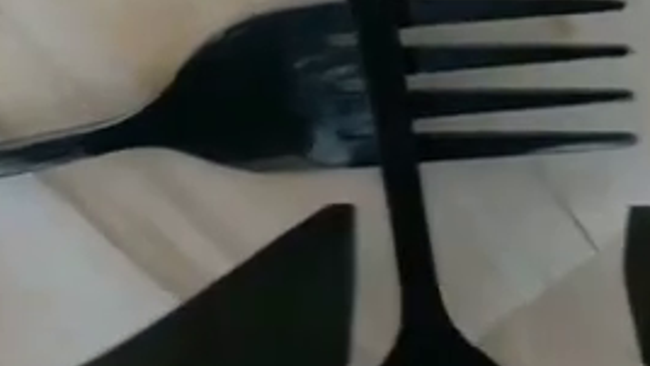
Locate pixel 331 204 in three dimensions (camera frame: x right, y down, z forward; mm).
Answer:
(1, 3, 106)

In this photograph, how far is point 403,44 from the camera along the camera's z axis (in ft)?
0.337

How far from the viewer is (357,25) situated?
10.1 cm

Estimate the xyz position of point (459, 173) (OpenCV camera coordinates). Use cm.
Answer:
(2.0, -0.1, 11.3)

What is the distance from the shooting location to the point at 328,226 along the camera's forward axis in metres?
0.097

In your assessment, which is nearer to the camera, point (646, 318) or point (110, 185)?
point (646, 318)

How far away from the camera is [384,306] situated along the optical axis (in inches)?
4.88

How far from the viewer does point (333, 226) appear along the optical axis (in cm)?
9.7

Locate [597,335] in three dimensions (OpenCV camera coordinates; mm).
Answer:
(44, 24, 124)

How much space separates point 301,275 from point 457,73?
0.127ft

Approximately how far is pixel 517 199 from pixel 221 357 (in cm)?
6.1

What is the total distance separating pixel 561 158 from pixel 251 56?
4.7cm

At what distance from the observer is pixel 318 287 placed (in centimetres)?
8.4

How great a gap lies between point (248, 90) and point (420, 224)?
0.097 ft

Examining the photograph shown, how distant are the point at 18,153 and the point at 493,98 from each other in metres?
0.067

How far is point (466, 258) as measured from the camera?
0.119 metres

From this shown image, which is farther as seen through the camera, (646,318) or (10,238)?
(10,238)

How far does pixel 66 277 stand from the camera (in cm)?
12.4

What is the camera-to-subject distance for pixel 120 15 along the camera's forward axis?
0.107 m

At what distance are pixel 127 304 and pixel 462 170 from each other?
0.179 ft
